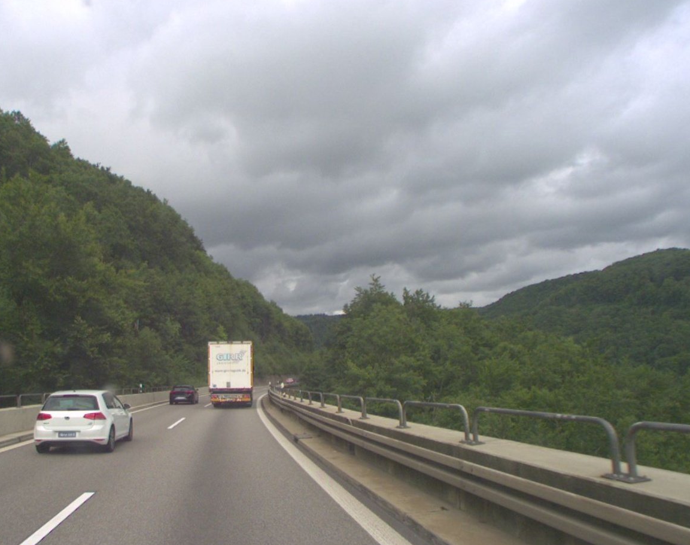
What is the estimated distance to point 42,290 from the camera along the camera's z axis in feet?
110

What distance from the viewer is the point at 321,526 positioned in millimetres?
5843

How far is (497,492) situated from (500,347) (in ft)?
233

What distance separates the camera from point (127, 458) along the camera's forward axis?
10798 millimetres

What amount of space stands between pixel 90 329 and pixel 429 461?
3097cm

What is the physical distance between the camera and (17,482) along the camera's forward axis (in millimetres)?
7811

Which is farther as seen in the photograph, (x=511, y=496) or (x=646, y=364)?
(x=646, y=364)

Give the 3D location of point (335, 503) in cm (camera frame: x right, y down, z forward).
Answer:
(-11, 280, 701)

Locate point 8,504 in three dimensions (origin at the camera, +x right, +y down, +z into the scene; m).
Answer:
(-4.18, 2.81, 6.24)

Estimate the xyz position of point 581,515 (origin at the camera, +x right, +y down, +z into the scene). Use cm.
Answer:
(161, 169, 431)

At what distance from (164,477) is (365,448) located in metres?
3.75

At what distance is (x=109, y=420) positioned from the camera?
462 inches

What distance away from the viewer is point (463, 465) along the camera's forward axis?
6017mm

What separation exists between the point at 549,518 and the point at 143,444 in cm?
1118

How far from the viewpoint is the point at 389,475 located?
846cm

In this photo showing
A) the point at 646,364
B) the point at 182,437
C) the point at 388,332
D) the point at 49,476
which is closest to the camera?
the point at 49,476

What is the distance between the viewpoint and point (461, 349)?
74256mm

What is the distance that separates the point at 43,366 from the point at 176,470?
23990mm

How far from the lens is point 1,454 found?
32.7ft

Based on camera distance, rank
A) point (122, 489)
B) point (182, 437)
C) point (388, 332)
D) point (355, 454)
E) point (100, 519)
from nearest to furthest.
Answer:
1. point (100, 519)
2. point (122, 489)
3. point (355, 454)
4. point (182, 437)
5. point (388, 332)

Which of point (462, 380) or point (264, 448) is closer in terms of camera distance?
point (264, 448)

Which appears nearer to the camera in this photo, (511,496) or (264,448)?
(511,496)

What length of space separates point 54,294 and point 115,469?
25.7 meters
